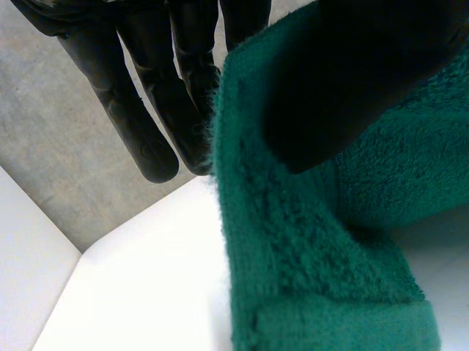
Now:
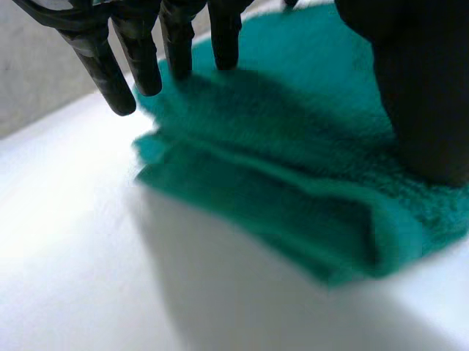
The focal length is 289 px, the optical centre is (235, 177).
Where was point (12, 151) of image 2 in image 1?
[200, 195]
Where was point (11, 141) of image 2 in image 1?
[194, 187]
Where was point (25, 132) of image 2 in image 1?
[201, 179]
